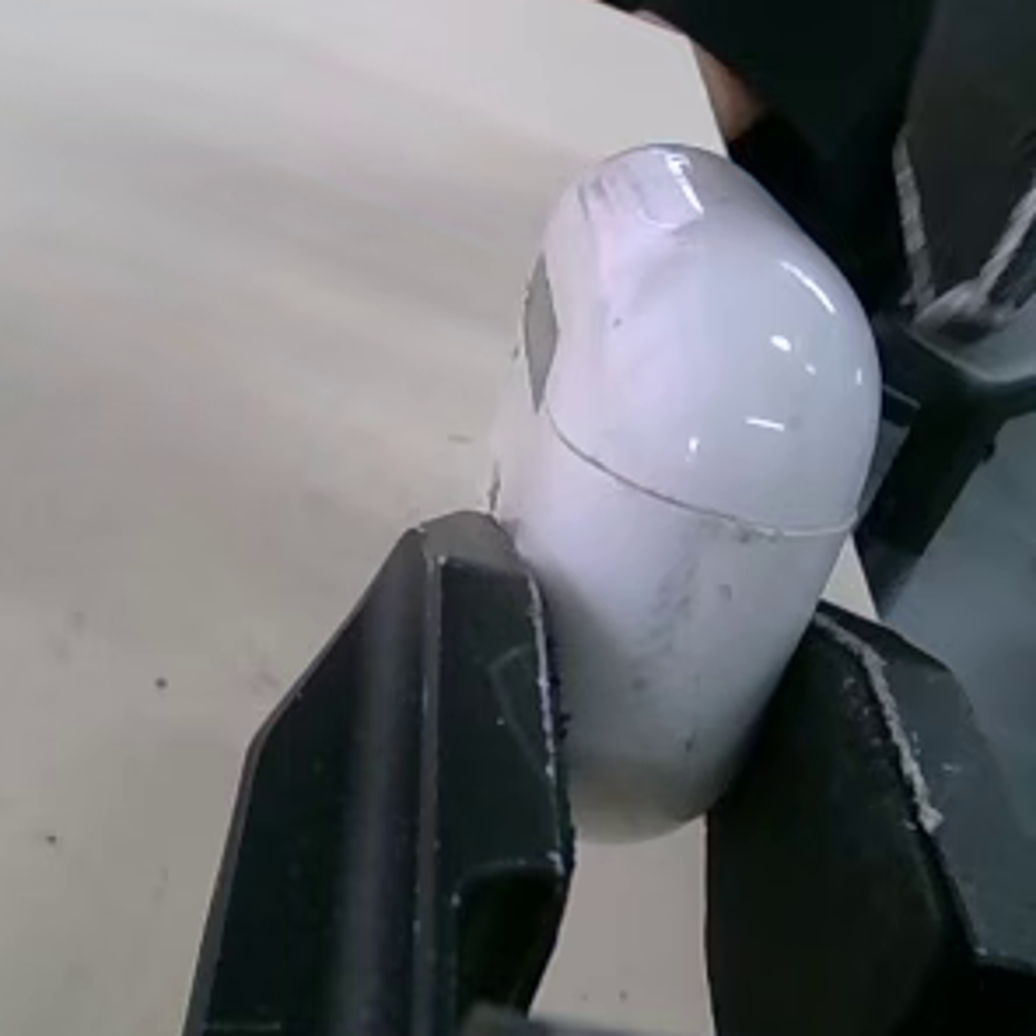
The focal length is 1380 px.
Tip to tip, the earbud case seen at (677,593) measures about 4.2 cm.
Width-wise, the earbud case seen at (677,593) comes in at 2.2 cm.
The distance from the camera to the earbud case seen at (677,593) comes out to 7.5 cm.
